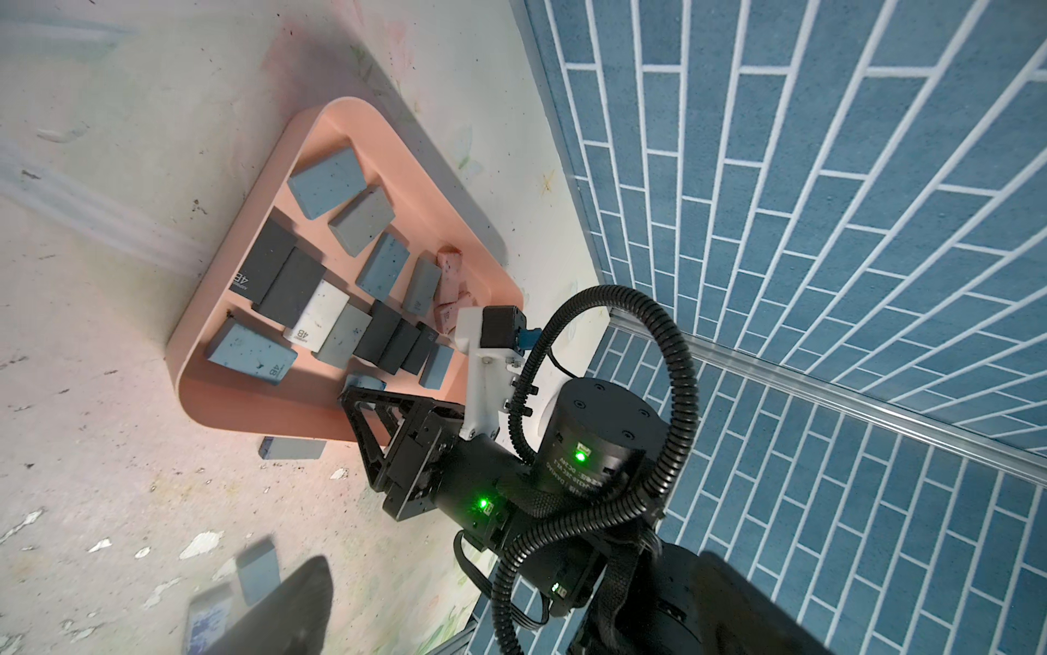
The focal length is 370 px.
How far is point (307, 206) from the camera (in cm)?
22.3
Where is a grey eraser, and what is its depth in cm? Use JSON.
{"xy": [427, 271], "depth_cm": 31.8}
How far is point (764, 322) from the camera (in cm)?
62.5
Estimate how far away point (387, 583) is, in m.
0.47
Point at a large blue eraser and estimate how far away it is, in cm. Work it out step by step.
Position in the image: (329, 183)
Edge pixels: (297, 200), (360, 168)
Size in the image = √((360 - 297)² + (200 - 168)²) = 71 px
Physical size ≈ 4.5 cm
Depth = focal length · physical size / size in the image = 370 · 4.5 / 71 = 23.5 cm
